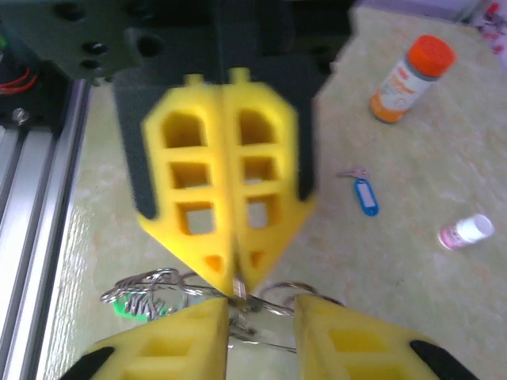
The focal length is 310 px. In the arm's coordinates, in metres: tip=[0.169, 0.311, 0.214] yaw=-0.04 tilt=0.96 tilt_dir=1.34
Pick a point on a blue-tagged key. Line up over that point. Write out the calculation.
Blue-tagged key: at (365, 193)
Where the gripper would land: (202, 342)
Error right in the image ≈ 0.184 m
Error up in the image ≈ 0.160 m
Image right, in the arm's axes = (cos(yaw), sin(yaw)) = (cos(-0.04), sin(-0.04)) = (0.999, -0.040)
Image up, in the arm's axes = (-sin(yaw), cos(yaw)) = (0.040, 0.999)
Move = error right × image right + error up × image up = 0.184 × (0.999, -0.040) + 0.160 × (0.040, 0.999) = (0.190, 0.152) m
Goal = tip + move = (0.169, 0.311) + (0.190, 0.152) = (0.359, 0.463) m
Distance to move = √(0.190² + 0.152²) = 0.243 m
Lined up before moving (within 0.02 m)? 0.243 ≥ 0.02, so no
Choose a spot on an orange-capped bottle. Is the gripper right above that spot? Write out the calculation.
Orange-capped bottle: at (430, 55)
Where the gripper would land: (202, 342)
Error right in the image ≈ 0.231 m
Error up in the image ≈ 0.290 m
Image right, in the arm's axes = (cos(yaw), sin(yaw)) = (cos(-0.04), sin(-0.04)) = (0.999, -0.040)
Image up, in the arm's axes = (-sin(yaw), cos(yaw)) = (0.040, 0.999)
Move = error right × image right + error up × image up = 0.231 × (0.999, -0.040) + 0.290 × (0.040, 0.999) = (0.242, 0.280) m
Goal = tip + move = (0.169, 0.311) + (0.242, 0.280) = (0.411, 0.591) m
Distance to move = √(0.242² + 0.280²) = 0.370 m
Lined up (within 0.02 m)? 0.370 ≥ 0.02, so no
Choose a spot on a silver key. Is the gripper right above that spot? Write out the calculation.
Silver key: at (361, 173)
Where the gripper would land: (202, 342)
Error right in the image ≈ 0.185 m
Error up in the image ≈ 0.191 m
Image right, in the arm's axes = (cos(yaw), sin(yaw)) = (cos(-0.04), sin(-0.04)) = (0.999, -0.040)
Image up, in the arm's axes = (-sin(yaw), cos(yaw)) = (0.040, 0.999)
Move = error right × image right + error up × image up = 0.185 × (0.999, -0.040) + 0.191 × (0.040, 0.999) = (0.192, 0.183) m
Goal = tip + move = (0.169, 0.311) + (0.192, 0.183) = (0.361, 0.494) m
Distance to move = √(0.192² + 0.183²) = 0.265 m
Lined up (within 0.02 m)? 0.265 ≥ 0.02, so no
